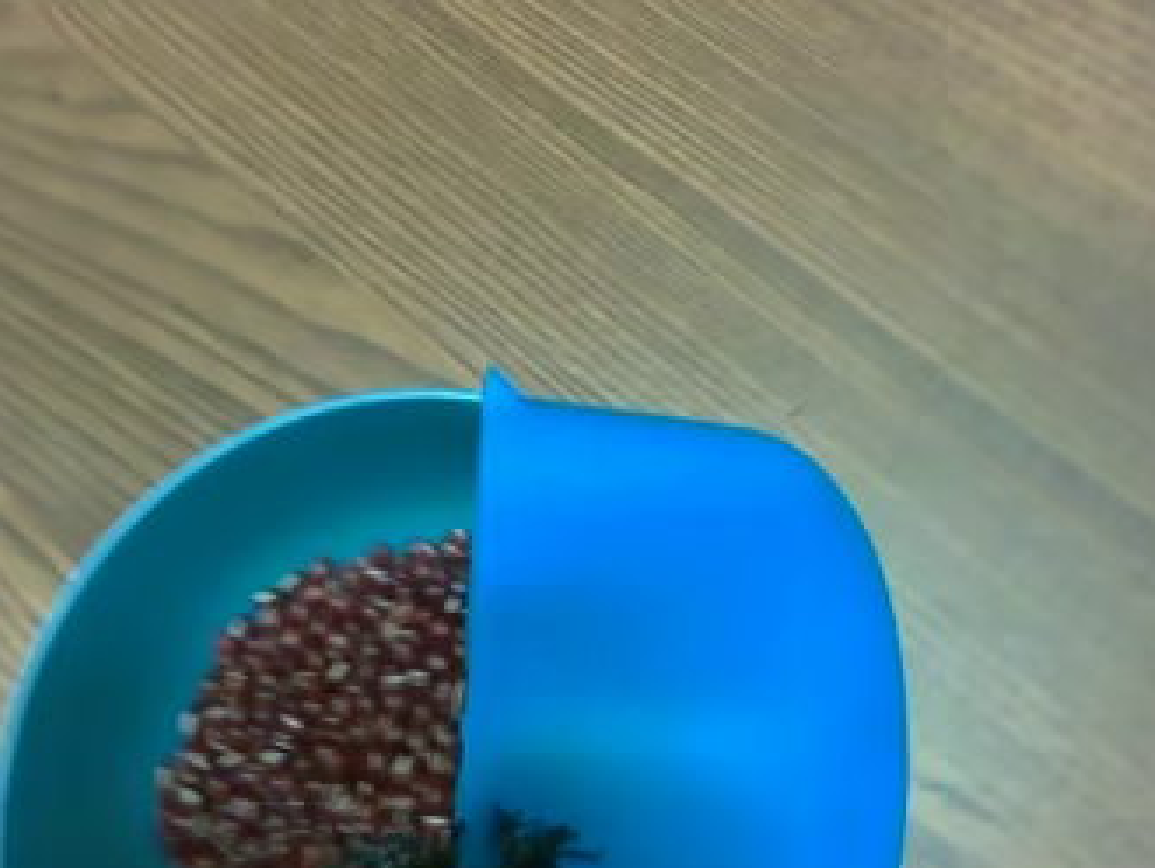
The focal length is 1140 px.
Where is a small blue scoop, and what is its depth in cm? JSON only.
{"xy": [684, 726], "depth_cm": 10.0}
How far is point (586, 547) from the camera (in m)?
0.105
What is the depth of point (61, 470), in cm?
34.5
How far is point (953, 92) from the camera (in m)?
0.360
